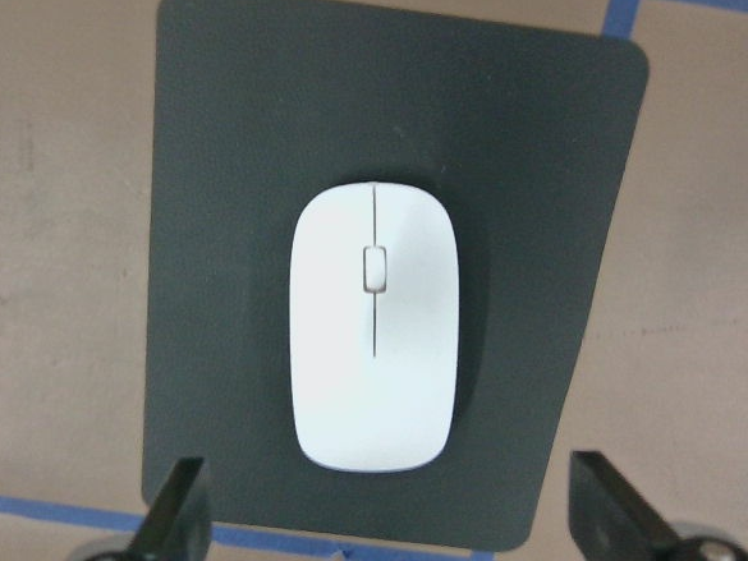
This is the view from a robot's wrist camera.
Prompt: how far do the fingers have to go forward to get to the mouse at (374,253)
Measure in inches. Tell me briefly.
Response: About 1.7 inches, forward only.

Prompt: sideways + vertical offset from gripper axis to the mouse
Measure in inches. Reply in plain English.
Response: 0.0 inches to the left and 2.1 inches up in the tool frame.

